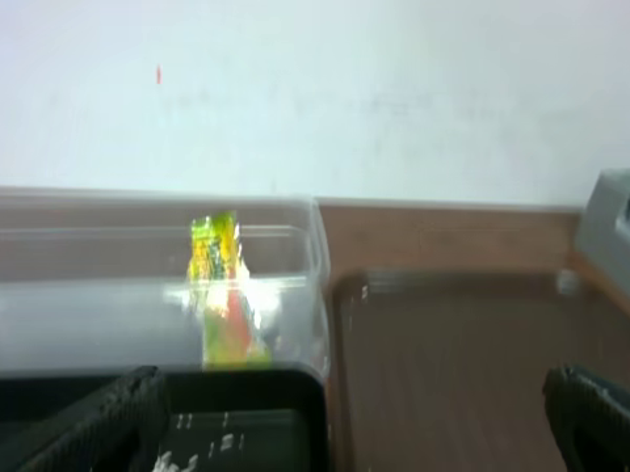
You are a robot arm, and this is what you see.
Who is nearer to the camera, the spot at (528, 323) or the spot at (546, 438)? Format: JSON Answer: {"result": "spot at (546, 438)"}
7.1 inches — is the tub at (64, 302) closer than that to the camera? Format: JSON Answer: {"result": false}
Depth estimate for the wrapper at (227, 302), please. In inches, please. Roughly is fine. Format: JSON Answer: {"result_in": 14}
Camera-to-spot at (406, 348) range (inches)? Roughly is fine. Format: JSON Answer: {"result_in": 15}
How far does the camera sit from the spot at (62, 125) (inches)? Roughly is fine. Format: JSON Answer: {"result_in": 23}
What's the range from the camera to the spot at (397, 42) (inches)? Roughly is fine. Format: JSON Answer: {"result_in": 21}
Which has the lower depth value, the spot at (74, 416) or the spot at (453, 36)? Format: JSON Answer: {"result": "spot at (74, 416)"}
Straight-line distance, the spot at (528, 323) to the wrapper at (227, 302) (inches)? Roughly is fine. Format: JSON Answer: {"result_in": 11}
